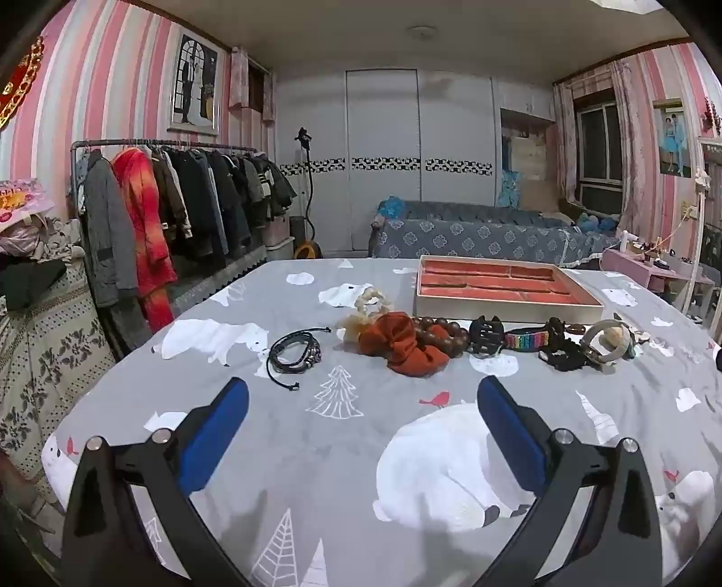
1. Which is closer: the spot at pixel (231, 292), the spot at pixel (258, 519)?
A) the spot at pixel (258, 519)
B) the spot at pixel (231, 292)
A
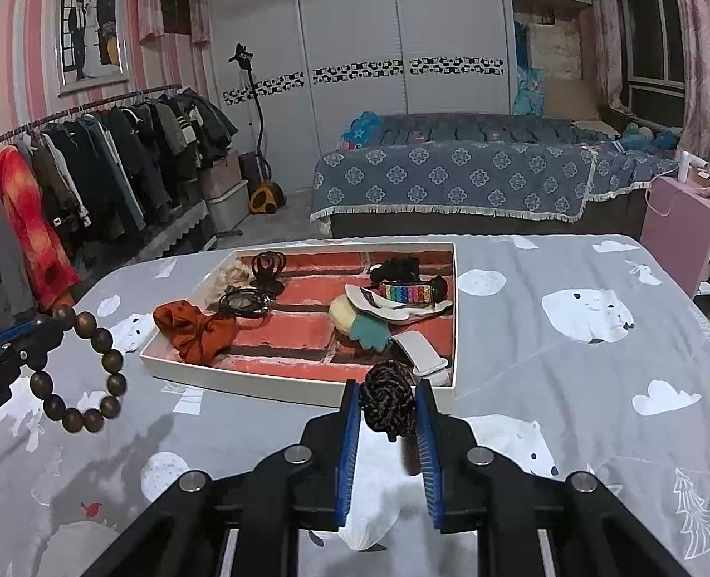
2. Which is closer: the spot at pixel (508, 124), the spot at pixel (573, 284)?
A) the spot at pixel (573, 284)
B) the spot at pixel (508, 124)
A
